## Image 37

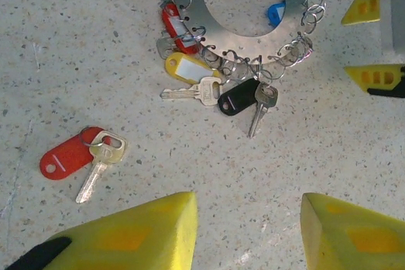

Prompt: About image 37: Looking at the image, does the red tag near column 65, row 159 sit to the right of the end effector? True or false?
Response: false

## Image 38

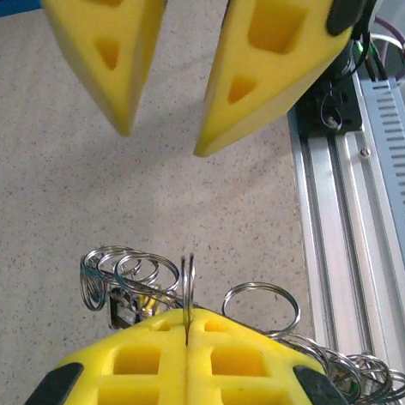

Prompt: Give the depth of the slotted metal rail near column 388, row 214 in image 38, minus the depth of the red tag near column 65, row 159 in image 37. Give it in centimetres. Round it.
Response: 12

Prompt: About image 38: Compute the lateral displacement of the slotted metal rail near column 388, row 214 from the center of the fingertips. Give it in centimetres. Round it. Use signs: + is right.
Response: 20

